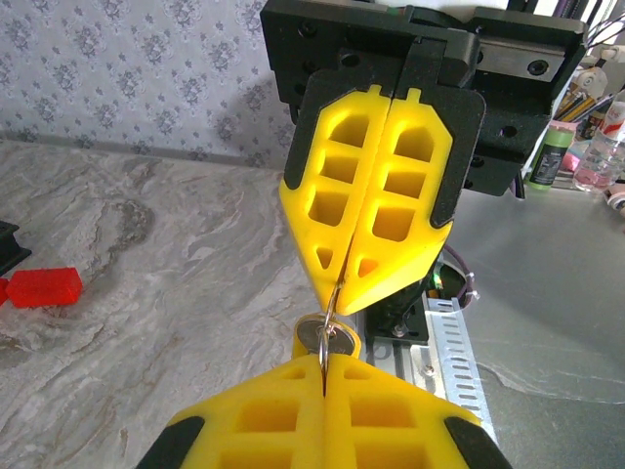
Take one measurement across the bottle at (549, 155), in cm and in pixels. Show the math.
Real span ≈ 12.0 cm
Endpoints: (535, 188), (565, 123)
Apparent span = √((565 − 535)² + (188 − 123)²) = 72 px
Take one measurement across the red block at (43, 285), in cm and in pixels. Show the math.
Real span ≈ 3.8 cm
Endpoints: (42, 270), (45, 305)
Apparent span = √((45 − 42)² + (305 − 270)²) = 35 px
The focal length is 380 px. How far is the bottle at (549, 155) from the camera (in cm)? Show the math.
Depth = focal length × real span ÷ apparent span = 380 × 12.0 ÷ 72 = 63.3 cm
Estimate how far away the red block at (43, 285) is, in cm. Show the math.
Depth = focal length × real span ÷ apparent span = 380 × 3.8 ÷ 35 = 41.3 cm
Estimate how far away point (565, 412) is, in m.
0.37
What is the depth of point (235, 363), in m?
0.38
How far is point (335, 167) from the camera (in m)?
0.11
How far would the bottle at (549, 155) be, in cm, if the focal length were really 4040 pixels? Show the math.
Depth = focal length × real span ÷ apparent span = 4040 × 12.0 ÷ 72 = 673.3 cm
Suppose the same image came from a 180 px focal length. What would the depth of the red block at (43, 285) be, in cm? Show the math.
Depth = focal length × real span ÷ apparent span = 180 × 3.8 ÷ 35 = 19.5 cm
